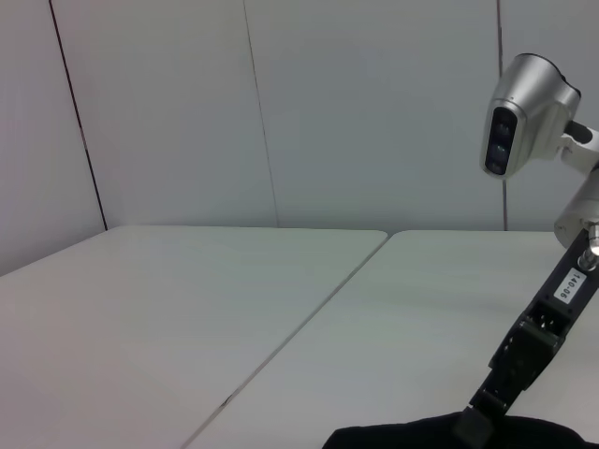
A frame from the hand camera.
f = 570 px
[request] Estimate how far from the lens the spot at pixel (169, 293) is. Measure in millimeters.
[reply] 760 millimeters
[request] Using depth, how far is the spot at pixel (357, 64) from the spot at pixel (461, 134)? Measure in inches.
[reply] 7.1 inches
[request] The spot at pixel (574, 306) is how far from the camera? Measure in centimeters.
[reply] 35.4 centimeters
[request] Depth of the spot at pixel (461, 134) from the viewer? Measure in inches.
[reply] 31.6 inches
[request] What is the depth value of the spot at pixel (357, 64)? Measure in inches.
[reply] 32.7 inches
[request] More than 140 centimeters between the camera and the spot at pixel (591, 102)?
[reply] no
